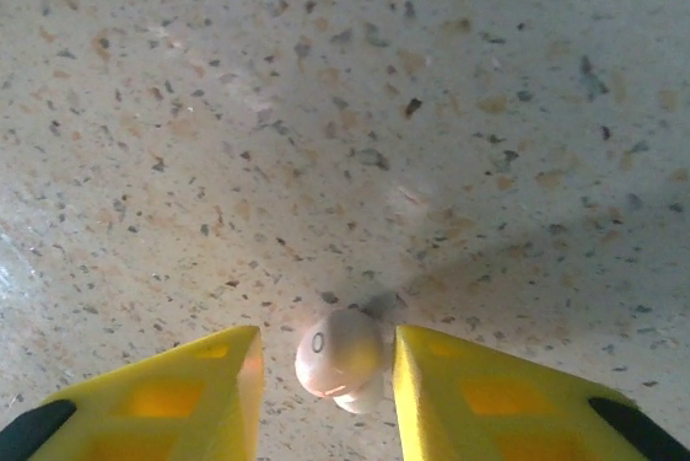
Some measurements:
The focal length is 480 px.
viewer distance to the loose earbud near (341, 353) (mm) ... 97
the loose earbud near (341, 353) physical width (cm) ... 1.9
